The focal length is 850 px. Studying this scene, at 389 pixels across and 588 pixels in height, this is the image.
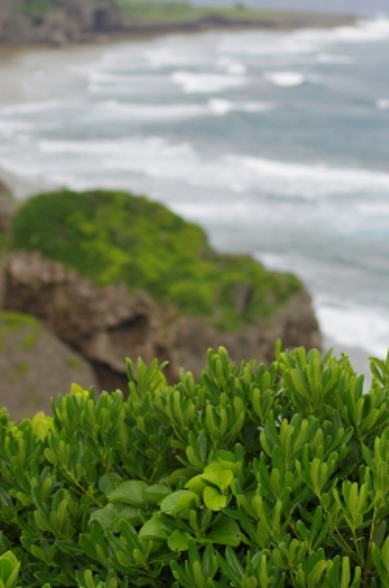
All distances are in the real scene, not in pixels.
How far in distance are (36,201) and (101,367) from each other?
14.8 ft

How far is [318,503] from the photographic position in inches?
151

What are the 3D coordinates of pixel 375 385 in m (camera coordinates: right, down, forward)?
(0.91, 0.46, 4.30)

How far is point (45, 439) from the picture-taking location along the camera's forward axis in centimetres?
444

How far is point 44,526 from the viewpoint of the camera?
4043 mm

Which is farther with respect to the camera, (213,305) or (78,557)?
(213,305)

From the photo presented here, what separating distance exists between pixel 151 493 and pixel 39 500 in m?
0.56

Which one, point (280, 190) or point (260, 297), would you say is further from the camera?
point (280, 190)

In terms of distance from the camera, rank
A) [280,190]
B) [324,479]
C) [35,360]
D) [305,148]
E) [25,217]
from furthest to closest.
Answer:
1. [305,148]
2. [280,190]
3. [25,217]
4. [35,360]
5. [324,479]

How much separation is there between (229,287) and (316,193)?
22704mm

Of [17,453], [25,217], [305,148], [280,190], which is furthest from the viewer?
[305,148]

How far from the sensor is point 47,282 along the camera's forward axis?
19.9 m

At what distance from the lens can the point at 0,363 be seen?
17.1 m

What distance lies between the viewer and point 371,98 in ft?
221

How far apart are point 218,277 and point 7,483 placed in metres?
15.1

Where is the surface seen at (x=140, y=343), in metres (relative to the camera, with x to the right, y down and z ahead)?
(-1.19, 1.08, 18.94)

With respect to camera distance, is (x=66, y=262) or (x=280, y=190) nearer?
(x=66, y=262)

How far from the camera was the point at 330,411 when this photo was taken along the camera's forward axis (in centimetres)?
412

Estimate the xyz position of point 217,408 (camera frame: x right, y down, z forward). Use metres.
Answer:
(0.11, 0.55, 4.15)

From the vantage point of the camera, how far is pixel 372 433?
409 centimetres

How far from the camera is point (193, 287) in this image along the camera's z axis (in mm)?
18798

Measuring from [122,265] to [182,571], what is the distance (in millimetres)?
15779

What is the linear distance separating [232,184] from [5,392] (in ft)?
88.7
